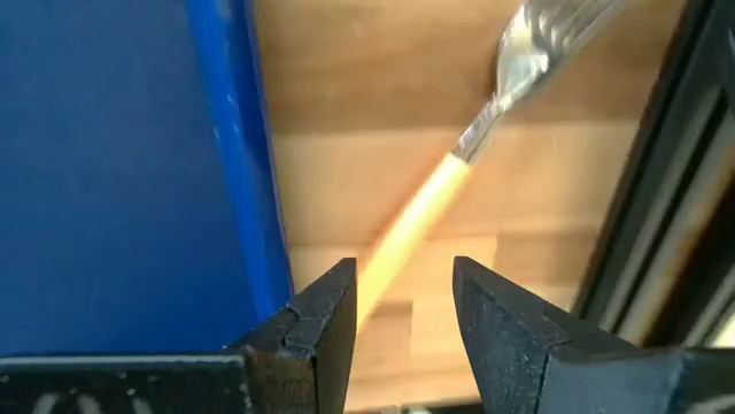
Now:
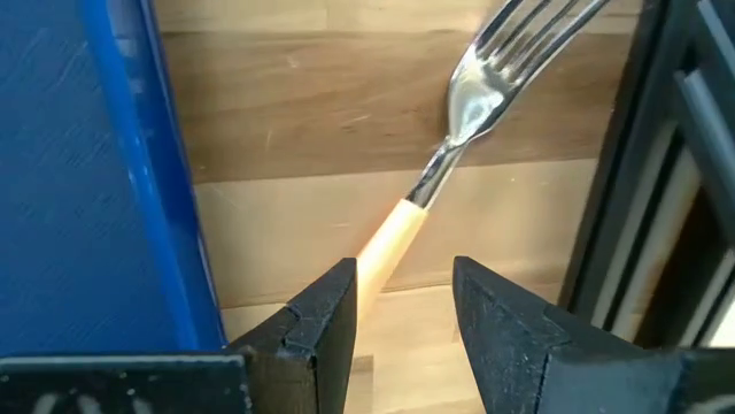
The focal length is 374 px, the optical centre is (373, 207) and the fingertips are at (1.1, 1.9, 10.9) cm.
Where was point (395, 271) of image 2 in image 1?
[440, 222]
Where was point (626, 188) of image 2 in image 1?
[665, 152]
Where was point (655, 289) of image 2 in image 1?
[690, 252]
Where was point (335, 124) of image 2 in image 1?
[391, 83]
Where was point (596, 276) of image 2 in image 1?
[628, 237]
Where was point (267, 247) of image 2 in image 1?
[328, 197]
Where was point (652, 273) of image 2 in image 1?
[687, 237]
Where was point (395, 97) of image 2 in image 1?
[446, 57]
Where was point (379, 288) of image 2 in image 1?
[425, 235]
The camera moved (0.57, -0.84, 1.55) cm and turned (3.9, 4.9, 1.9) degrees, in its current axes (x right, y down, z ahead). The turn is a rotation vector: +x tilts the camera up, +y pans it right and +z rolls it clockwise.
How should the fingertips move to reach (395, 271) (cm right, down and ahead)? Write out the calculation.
In image 1: (440, 222)
Lens distortion: small
Corrected for the turn = (440, 222) rotated by (-3.9, -4.9, -1.9) degrees = (409, 246)
Parallax in y = 246 - 271 = -25 px
Pixels from centre = 246 - 207 = 39 px
Depth = (focal length * move down - pixels from centre * move ahead) / parallax = (374 * (-0.84) - 39 * 1.55) / (-25) = (-314.16 - 60.45) / (-25) = -374.61 / (-25) = 15.0 cm
Right of the camera = (x - centre x) * depth / focal length = (395 - 373) * 15.0 / 374 = 0.9 cm
Down from the camera = (y - centre y) * depth / focal length = (271 - 207) * 15.0 / 374 = 2.6 cm
Offset = (right, down, depth) - fingertips = (0.9, 2.6, 15.0) - (1.1, 1.9, 10.9) = (-0.2, 0.7, 4.1) cm
Would closing now pinch that exact spot? no
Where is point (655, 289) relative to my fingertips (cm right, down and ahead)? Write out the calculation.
In image 1: (690, 252)
Lens distortion: small
Corrected for the turn = (690, 252) rotated by (-3.9, -4.9, -1.9) degrees = (643, 265)
Parallax in y = 265 - 289 = -24 px
Pixels from centre = 265 - 207 = 58 px
Depth = (focal length * move down - pixels from centre * move ahead) / parallax = (374 * (-0.84) - 58 * 1.55) / (-24) = (-314.16 - 89.9) / (-24) = -404.06 / (-24) = 16.8 cm
Right of the camera = (x - centre x) * depth / focal length = (655 - 373) * 16.8 / 374 = 12.7 cm
Down from the camera = (y - centre y) * depth / focal length = (289 - 207) * 16.8 / 374 = 3.7 cm
Offset = (right, down, depth) - fingertips = (12.7, 3.7, 16.8) - (1.1, 1.9, 10.9) = (11.6, 1.8, 5.9) cm
Would closing now pinch that exact spot? no
